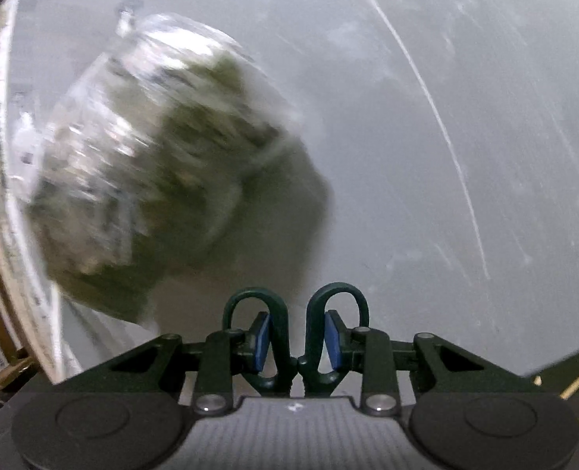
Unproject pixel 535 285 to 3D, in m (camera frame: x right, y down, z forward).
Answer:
(0.255, 0.049, 0.217)

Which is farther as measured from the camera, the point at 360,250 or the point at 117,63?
the point at 360,250

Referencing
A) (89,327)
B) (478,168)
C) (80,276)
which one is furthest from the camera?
(89,327)

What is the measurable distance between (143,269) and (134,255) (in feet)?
0.050

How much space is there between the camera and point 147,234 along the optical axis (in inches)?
7.32

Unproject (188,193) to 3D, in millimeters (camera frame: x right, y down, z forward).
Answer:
(-68, -28, 188)

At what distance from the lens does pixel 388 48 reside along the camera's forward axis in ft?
0.711

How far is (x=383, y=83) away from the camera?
0.748 ft

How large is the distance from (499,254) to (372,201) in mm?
139

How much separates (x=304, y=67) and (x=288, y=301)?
243mm

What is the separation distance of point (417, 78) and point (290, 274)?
0.233 metres

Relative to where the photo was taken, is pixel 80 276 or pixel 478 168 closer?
pixel 80 276

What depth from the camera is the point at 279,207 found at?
28.8 centimetres

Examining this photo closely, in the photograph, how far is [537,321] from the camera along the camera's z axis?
22.2 centimetres

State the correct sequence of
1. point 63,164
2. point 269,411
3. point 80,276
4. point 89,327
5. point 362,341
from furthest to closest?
point 89,327
point 80,276
point 63,164
point 362,341
point 269,411

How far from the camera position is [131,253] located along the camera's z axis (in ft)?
0.616

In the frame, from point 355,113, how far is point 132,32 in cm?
21.8

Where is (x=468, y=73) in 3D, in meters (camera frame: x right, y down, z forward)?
(0.162, -0.150, 0.198)

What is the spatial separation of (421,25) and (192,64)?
209 millimetres

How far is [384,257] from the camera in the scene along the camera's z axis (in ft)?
0.874

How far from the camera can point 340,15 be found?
0.220 meters

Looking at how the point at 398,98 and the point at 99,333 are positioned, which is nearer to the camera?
the point at 398,98

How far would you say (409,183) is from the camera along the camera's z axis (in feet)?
0.798
